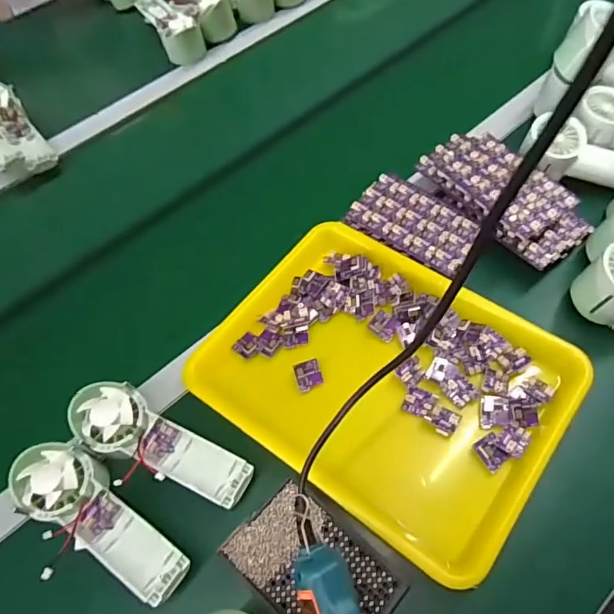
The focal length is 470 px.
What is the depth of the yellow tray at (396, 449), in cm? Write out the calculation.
Edge pixels: (226, 317), (536, 487)
Physical size ≈ 35.4 cm
Apparent size = √((536 − 226)² + (487 − 317)²) = 354 px
Depth = focal length × physical size / apparent size = 470 × 35.4 / 354 = 47.0 cm
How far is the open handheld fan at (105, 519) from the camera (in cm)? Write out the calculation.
Edge pixels: (16, 458), (183, 580)
Physical size ≈ 17.9 cm
Apparent size = √((183 − 16)² + (580 − 458)²) = 207 px
Depth = focal length × physical size / apparent size = 470 × 17.9 / 207 = 40.6 cm
